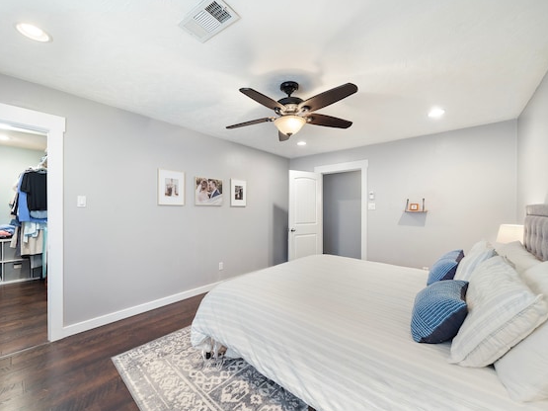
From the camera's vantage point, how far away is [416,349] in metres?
1.14

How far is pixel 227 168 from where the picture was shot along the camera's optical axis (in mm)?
3836

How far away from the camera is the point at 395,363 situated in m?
1.07

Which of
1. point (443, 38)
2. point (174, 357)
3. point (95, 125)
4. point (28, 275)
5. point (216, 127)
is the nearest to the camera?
point (443, 38)

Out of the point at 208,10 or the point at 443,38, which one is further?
the point at 443,38

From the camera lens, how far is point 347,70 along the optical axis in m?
1.94

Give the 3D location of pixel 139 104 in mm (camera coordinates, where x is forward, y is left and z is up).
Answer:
(2470, 1454, 1088)

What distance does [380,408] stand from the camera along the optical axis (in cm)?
101

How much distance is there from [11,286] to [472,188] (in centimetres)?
698

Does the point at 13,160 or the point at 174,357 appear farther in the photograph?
the point at 13,160

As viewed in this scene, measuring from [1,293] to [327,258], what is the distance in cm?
461

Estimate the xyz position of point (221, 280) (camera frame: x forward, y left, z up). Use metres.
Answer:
(3.73, 0.85, -1.18)

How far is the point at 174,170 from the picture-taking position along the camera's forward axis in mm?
3102

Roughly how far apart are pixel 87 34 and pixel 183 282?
110 inches

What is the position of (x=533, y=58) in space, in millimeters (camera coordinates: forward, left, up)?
(1845, -1846, 1050)

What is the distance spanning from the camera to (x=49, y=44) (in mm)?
1540

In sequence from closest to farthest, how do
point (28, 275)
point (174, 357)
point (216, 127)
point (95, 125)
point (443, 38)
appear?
point (443, 38), point (174, 357), point (95, 125), point (216, 127), point (28, 275)

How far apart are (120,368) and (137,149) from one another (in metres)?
2.21

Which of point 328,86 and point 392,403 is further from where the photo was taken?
point 328,86

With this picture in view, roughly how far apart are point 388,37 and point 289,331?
6.25ft

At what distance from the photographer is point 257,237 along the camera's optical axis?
4378 mm

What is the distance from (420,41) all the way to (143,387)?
9.81 ft

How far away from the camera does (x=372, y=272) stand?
2360 mm
